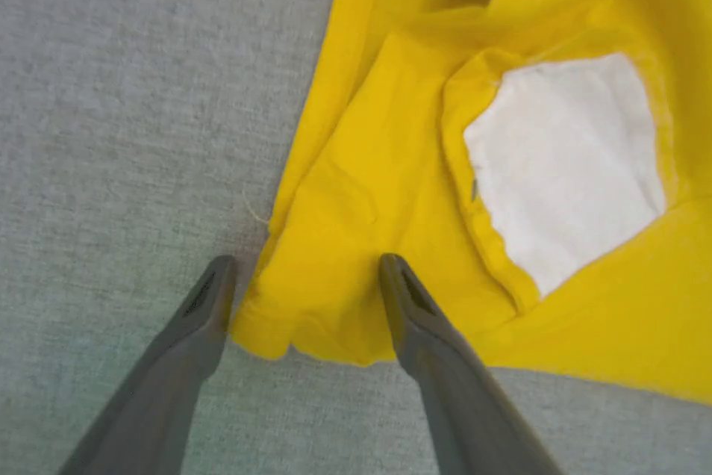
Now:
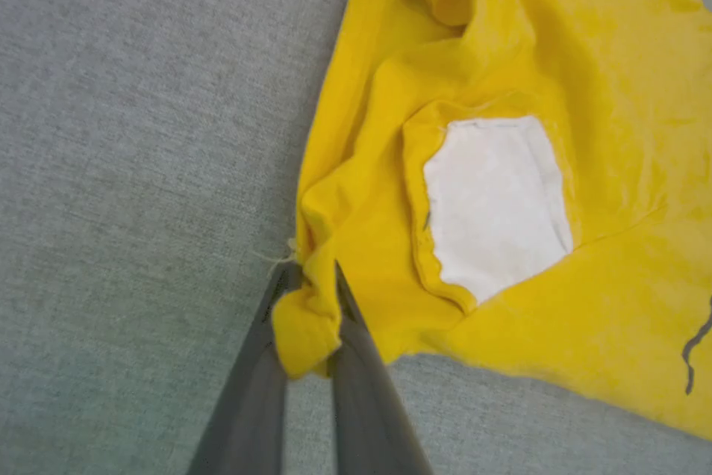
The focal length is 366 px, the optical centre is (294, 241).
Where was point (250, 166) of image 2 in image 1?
[249, 203]
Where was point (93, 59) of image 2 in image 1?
[67, 115]
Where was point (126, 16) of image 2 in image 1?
[93, 59]
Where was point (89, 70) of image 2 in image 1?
[65, 128]
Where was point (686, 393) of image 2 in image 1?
out of view
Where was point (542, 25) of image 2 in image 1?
out of view
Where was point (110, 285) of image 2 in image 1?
[122, 350]
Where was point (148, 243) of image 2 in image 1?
[153, 303]
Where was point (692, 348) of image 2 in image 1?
out of view
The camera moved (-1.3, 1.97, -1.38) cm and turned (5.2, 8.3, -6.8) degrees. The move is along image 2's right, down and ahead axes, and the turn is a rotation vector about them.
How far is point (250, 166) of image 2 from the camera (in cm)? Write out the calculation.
Match in image 1: (249, 203)
Lens distortion: small
With the camera's turn undone = (249, 203) rotated by (-5.2, -8.3, 6.8) degrees = (197, 227)
Shift in y = 227 - 166 = 61 px
Pixels from centre = 227 - 241 = -14 px
Depth = (focal length · move down - pixels from centre · move ahead) / shift = (366 · 1.97 - (-14) · (-1.38)) / 61 = (721.02 - 19.32) / 61 = 701.7 / 61 = 11.5 cm
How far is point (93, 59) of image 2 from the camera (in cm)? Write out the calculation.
Match in image 1: (67, 115)
Lens distortion: small
With the camera's turn undone = (67, 115) rotated by (-5.2, -8.3, 6.8) degrees = (12, 109)
Shift in x = 12 - 93 = -81 px
Pixels from centre = 12 - 294 = -282 px
Depth = (focal length · move right - pixels from centre · move ahead) / shift = (366 · (-1.3) - (-282) · (-1.38)) / (-81) = (-475.8 - 389.16) / (-81) = -864.96 / (-81) = 10.7 cm
